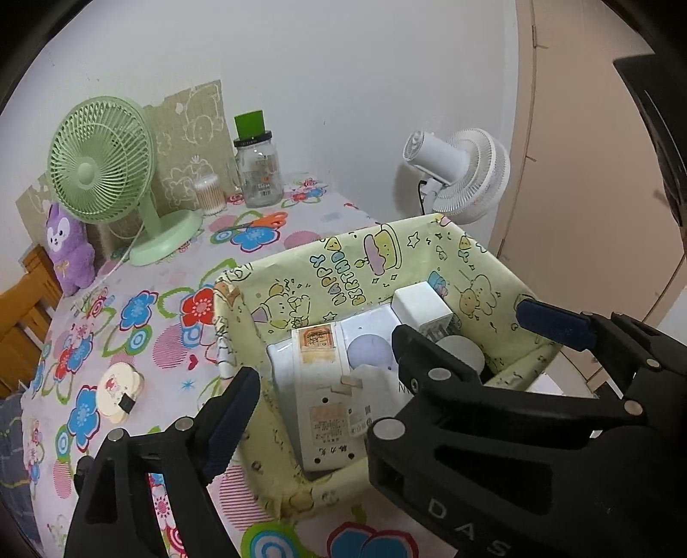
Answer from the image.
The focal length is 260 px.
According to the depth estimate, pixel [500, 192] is 512 millimetres from the camera.
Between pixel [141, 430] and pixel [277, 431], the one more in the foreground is pixel [277, 431].
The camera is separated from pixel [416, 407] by 64 millimetres.
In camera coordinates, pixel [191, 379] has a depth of 223 millimetres.
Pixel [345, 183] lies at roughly 674 millimetres from the camera.
